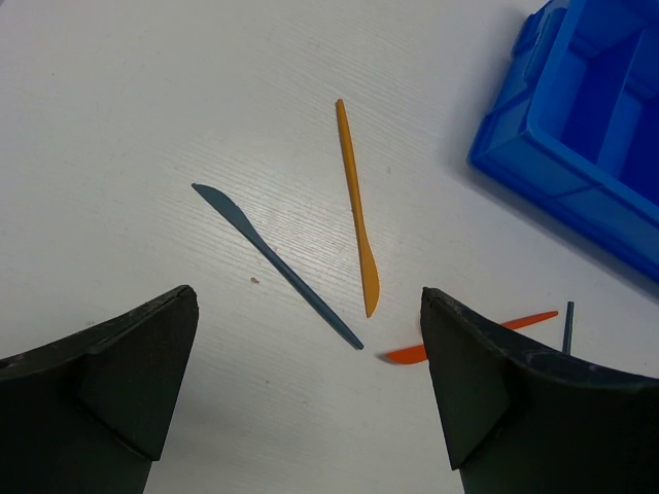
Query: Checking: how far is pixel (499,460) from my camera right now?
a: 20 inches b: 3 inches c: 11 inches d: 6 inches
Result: b
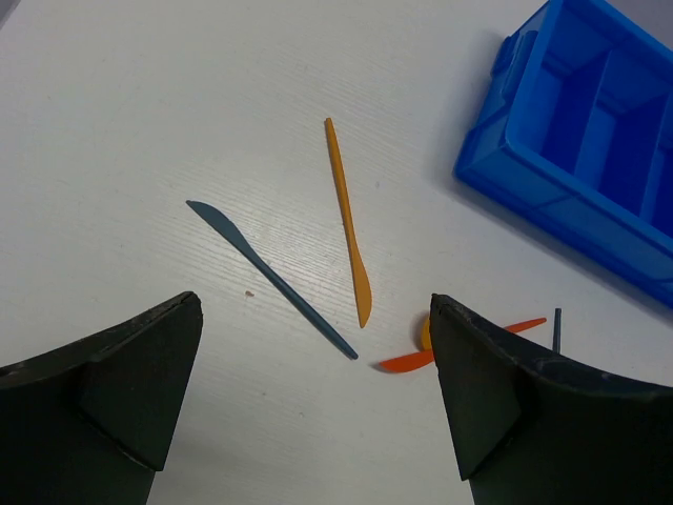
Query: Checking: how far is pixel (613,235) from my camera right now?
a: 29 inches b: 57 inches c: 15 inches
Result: c
